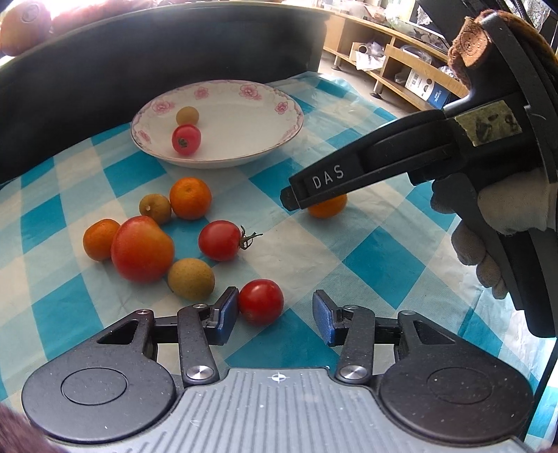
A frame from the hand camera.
### Which has the larger distance to the camera, the spot at (383,89) or the spot at (298,241)? Tell me briefly.
The spot at (383,89) is the more distant one.

### Is the spot at (364,260) at a shallower depth than the spot at (118,289)?
no

### Give me the difference in range between the spot at (394,205) and the spot at (122,202), the first being farther. Report lengths in mm. A rough figure will do. Tell me briefly.
Close to 34mm.

